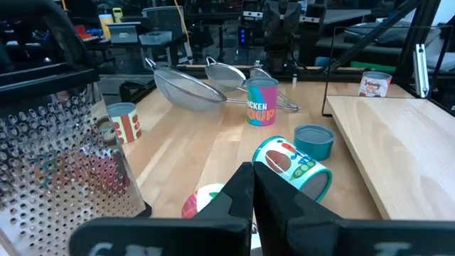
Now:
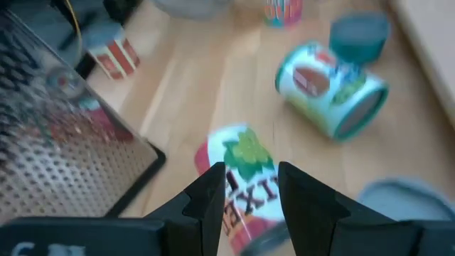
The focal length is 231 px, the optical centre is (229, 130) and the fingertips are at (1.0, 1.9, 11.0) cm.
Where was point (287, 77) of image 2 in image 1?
[261, 156]
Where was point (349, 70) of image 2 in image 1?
[304, 156]
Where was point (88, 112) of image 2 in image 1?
[105, 157]
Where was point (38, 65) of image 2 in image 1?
[91, 114]
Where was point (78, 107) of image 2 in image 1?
[100, 152]
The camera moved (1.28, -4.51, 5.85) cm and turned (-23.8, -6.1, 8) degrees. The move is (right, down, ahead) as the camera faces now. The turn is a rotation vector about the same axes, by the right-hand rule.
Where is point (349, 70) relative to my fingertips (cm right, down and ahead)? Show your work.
In image 1: (304, 156)
Lens distortion: small
With the camera's turn undone = (304, 156) rotated by (23.8, 6.1, -8) degrees = (333, 43)
Parallax in y = 43 − 70 = -27 px
Pixels from centre = 43 − 130 = -87 px
Depth = (focal length × move down − pixels from centre × move ahead) ÷ parallax = (231 × (-4.51) − (-87) × 5.85) ÷ (-27) = (-1041.81 − (-508.95)) ÷ (-27) = -532.86 ÷ (-27) = 19.7 cm
Right of the camera = (x − centre x) × depth ÷ focal length = (349 − 229) × 19.7 ÷ 231 = 10.2 cm
Down from the camera = (y − centre y) × depth ÷ focal length = (70 − 130) × 19.7 ÷ 231 = -5.1 cm
Offset = (right, down, depth) − fingertips = (10.2, -5.1, 19.7) − (1.0, 1.9, 11.0) = (9.2, -7.0, 8.7) cm
Between the fingers? no
